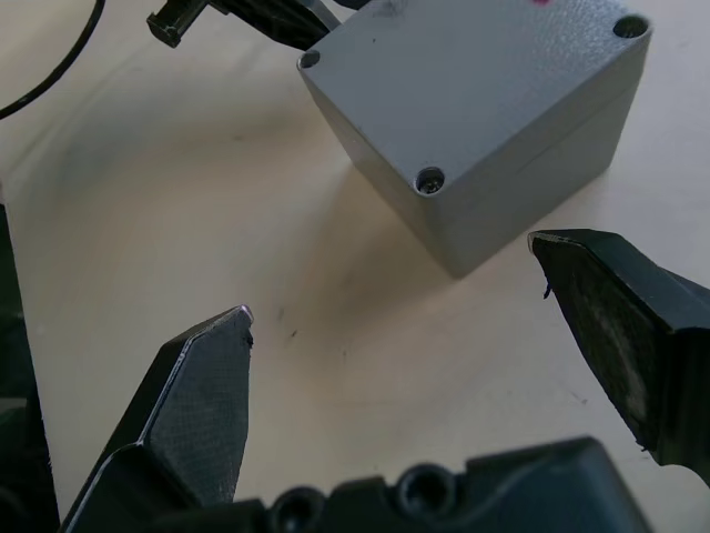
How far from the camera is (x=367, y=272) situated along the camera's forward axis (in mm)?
171

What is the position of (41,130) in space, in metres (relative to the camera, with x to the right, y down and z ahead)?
(-0.203, -0.086, 0.277)

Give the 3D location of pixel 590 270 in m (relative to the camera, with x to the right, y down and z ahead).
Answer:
(0.042, 0.001, 0.077)

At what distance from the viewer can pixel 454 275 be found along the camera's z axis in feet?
0.52

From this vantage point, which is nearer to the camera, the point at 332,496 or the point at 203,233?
the point at 332,496

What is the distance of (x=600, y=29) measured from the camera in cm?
11.4

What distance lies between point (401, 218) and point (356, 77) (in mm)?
57

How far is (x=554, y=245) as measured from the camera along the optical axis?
9.1 cm

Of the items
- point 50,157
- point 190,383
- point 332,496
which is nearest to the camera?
point 332,496

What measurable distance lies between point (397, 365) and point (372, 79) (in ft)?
0.31

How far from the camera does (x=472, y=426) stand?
136 mm

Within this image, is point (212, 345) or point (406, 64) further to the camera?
point (406, 64)

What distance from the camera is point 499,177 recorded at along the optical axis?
121mm

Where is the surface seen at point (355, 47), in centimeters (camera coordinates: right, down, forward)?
(0.0, -7.1, 14.2)

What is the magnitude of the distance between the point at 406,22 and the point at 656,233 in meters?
0.11

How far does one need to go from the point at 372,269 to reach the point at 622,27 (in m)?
0.11

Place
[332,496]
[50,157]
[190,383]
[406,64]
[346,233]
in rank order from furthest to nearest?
[50,157]
[346,233]
[406,64]
[190,383]
[332,496]

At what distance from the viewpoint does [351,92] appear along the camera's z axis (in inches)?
5.26

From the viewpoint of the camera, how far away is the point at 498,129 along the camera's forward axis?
112mm

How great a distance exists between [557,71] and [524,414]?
0.10 metres

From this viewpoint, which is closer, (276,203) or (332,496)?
(332,496)

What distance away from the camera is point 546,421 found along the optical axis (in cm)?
13.1

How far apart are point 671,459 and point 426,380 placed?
3.35 inches
